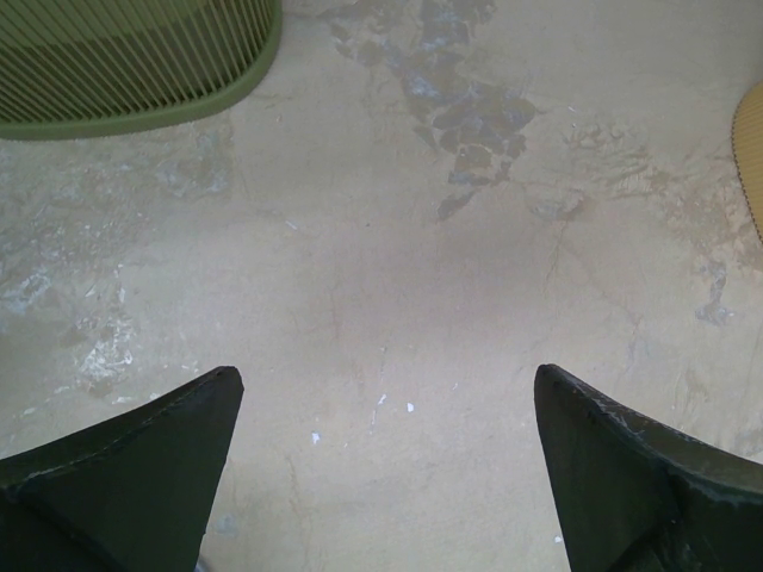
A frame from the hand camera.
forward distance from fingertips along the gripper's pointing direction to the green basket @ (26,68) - 6.6 inches
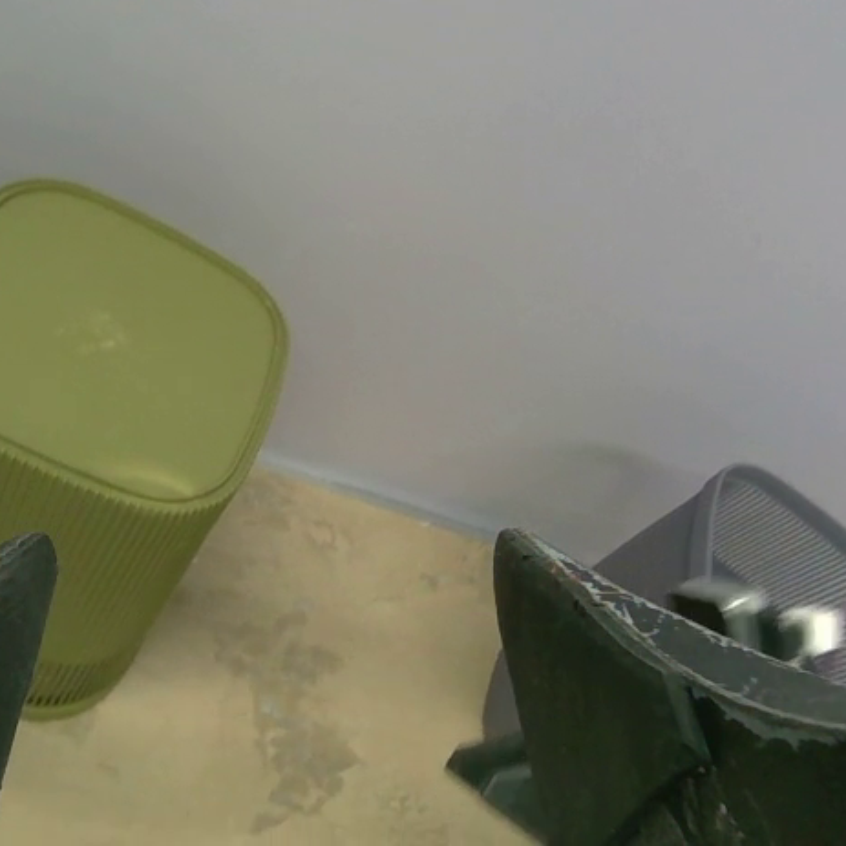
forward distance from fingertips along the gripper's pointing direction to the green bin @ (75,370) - 8.3 inches
